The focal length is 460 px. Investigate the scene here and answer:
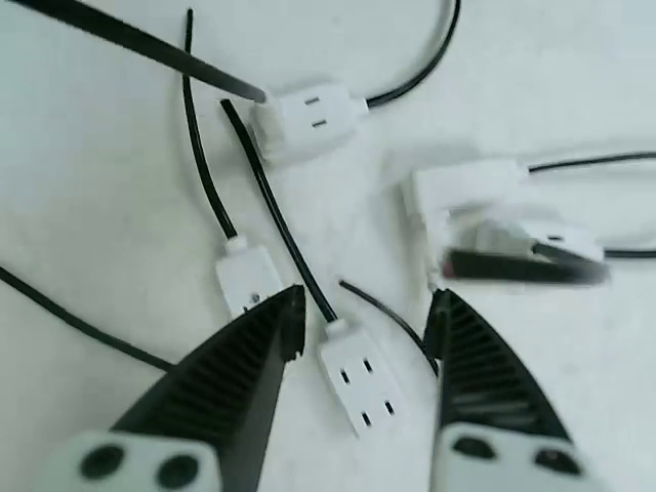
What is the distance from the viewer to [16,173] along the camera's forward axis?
10.45 inches

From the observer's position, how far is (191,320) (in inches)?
9.76

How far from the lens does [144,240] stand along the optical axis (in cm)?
25.4

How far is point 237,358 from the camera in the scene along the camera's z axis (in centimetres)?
10.4

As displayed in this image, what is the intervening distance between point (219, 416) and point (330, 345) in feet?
0.447

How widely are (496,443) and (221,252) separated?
19.3cm

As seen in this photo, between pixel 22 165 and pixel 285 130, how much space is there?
0.155 m

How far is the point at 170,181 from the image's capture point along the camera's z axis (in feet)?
0.838

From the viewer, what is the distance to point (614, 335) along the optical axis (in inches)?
9.05

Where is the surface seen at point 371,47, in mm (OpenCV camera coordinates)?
(26, -103, 250)

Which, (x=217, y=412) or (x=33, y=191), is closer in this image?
(x=217, y=412)

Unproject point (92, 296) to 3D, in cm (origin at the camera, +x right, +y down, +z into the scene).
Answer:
(-12.5, 3.1, 25.4)

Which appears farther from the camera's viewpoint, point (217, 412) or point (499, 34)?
point (499, 34)

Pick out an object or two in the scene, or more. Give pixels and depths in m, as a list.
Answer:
- small block (248, 275): 0.237 m

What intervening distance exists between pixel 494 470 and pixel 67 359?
0.246 metres

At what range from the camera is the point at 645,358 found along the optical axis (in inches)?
8.98

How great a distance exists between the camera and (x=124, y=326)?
0.824ft
